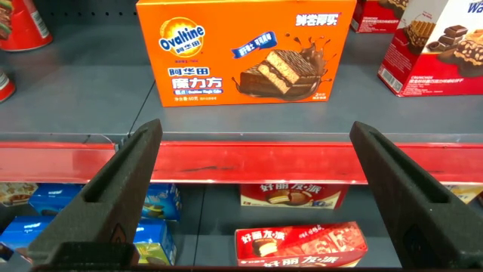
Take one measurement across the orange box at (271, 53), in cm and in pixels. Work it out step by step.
True size ≈ 17.6 cm
Opposite edges: (148, 53), (341, 53)
Size in pixels = 341 - 148 = 193 px
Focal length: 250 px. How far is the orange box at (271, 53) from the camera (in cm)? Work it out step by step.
Depth = focal length × true size / size in pixels = 250 × 17.6 / 193 = 22.8 cm
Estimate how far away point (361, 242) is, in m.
0.464
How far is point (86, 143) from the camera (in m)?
0.238
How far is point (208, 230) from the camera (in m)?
0.595
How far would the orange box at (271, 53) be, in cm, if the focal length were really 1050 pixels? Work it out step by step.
Depth = focal length × true size / size in pixels = 1050 × 17.6 / 193 = 95.8 cm
